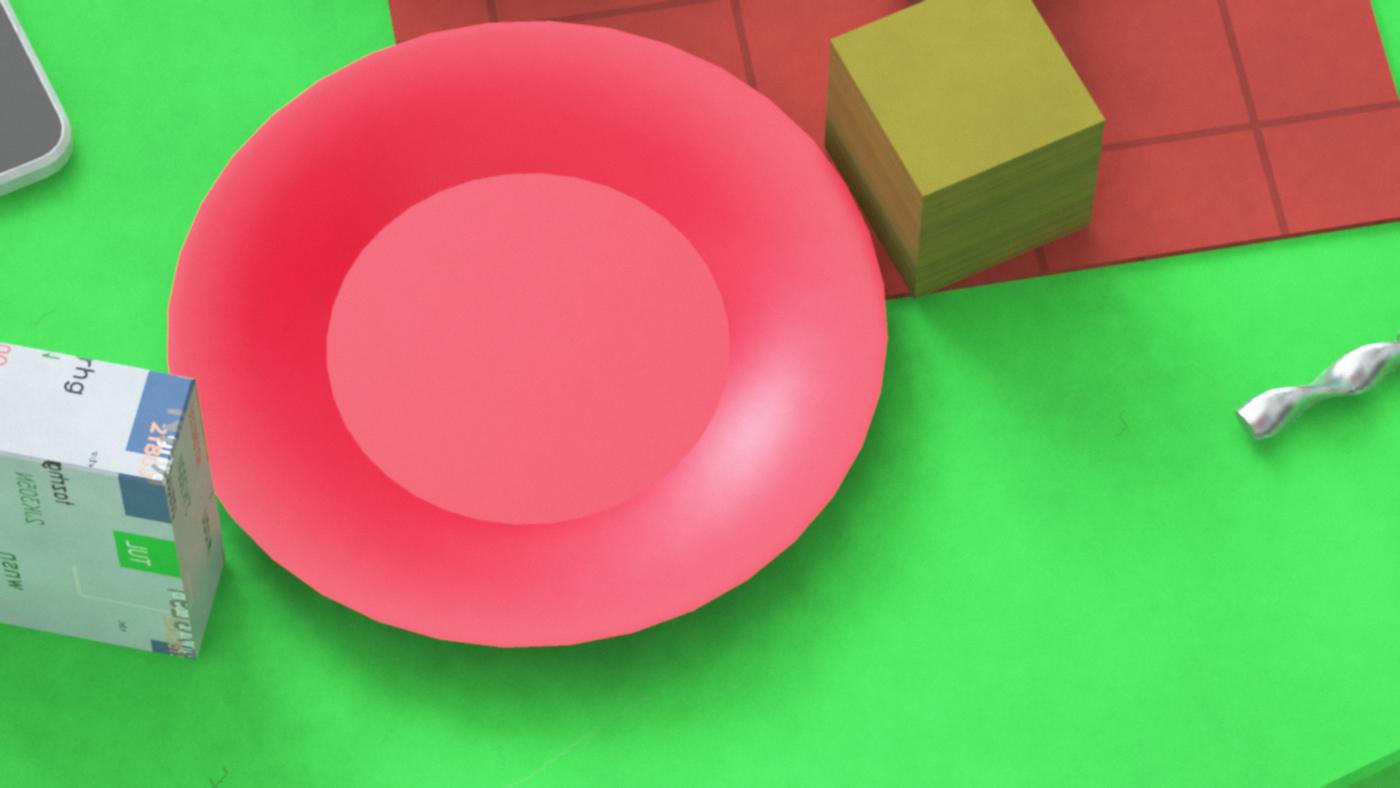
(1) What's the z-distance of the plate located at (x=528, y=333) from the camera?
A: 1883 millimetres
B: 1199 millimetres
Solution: B
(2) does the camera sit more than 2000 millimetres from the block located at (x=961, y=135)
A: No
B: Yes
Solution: A
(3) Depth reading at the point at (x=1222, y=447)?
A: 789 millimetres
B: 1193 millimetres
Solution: B
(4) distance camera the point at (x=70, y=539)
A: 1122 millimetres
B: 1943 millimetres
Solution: A
